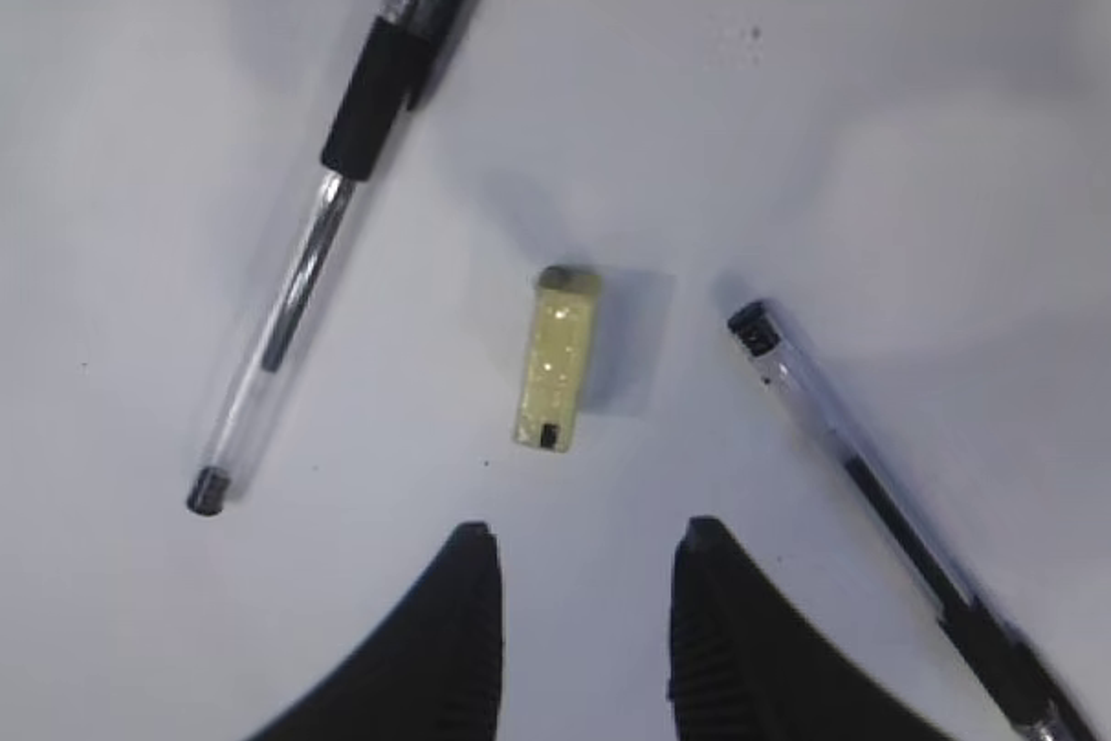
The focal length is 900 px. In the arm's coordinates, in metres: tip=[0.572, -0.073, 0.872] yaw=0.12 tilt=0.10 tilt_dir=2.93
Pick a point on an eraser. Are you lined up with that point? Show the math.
Eraser: pixel (554, 384)
Going straight down, the gripper lands at: (607, 343)
Error right in the image ≈ -0.009 m
Error up in the image ≈ -0.001 m
Image right, in the arm's axes = (cos(yaw), sin(yaw)) = (cos(0.12), sin(0.12)) = (0.993, 0.120)
Image up, in the arm's axes = (-sin(yaw), cos(yaw)) = (-0.120, 0.993)
Move = error right · image right + error up · image up = -0.009 · (0.993, 0.120) + (-0.001) · (-0.120, 0.993) = (-0.009, -0.002) m
Goal = tip + move = (0.572, -0.073) + (-0.009, -0.002) = (0.563, -0.075) m
Distance to move = √((-0.009)² + (-0.002)²) = 0.009 m
Lined up (within 0.02 m)? 0.009 < 0.02, so yes
